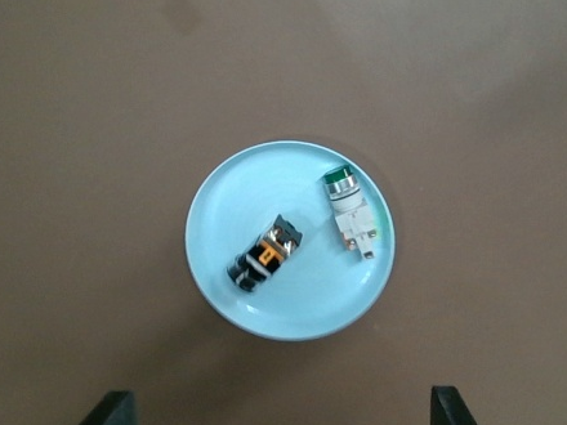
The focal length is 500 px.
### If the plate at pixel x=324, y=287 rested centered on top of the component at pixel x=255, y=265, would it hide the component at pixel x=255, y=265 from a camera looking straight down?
yes

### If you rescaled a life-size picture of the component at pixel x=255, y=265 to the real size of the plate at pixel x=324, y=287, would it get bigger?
yes

